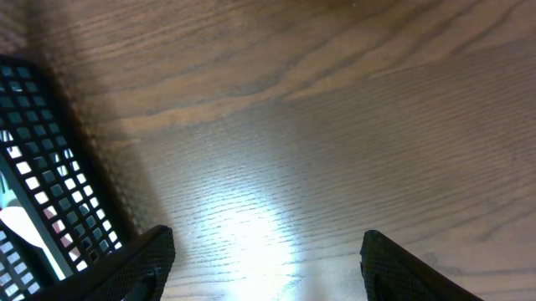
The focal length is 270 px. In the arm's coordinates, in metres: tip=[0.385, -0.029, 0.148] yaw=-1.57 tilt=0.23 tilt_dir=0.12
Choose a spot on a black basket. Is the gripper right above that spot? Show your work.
Black basket: pixel (48, 170)
Where the gripper would land: (271, 153)
Error right in the picture ≈ -0.174 m
Error up in the picture ≈ -0.007 m
Picture right, in the arm's axes = (cos(yaw), sin(yaw)) = (cos(-1.57), sin(-1.57)) = (0.001, -1.000)
Picture up, in the arm's axes = (-sin(yaw), cos(yaw)) = (1.000, 0.001)
Move = error right × picture right + error up × picture up = -0.174 × (0.001, -1.000) + (-0.007) × (1.000, 0.001) = (-0.007, 0.174) m
New position = tip + move = (0.385, -0.029) + (-0.007, 0.174) = (0.378, 0.145) m
Length of the move = √((-0.007)² + 0.174²) = 0.174 m
Lined up (within 0.02 m)? 0.174 ≥ 0.02, so no
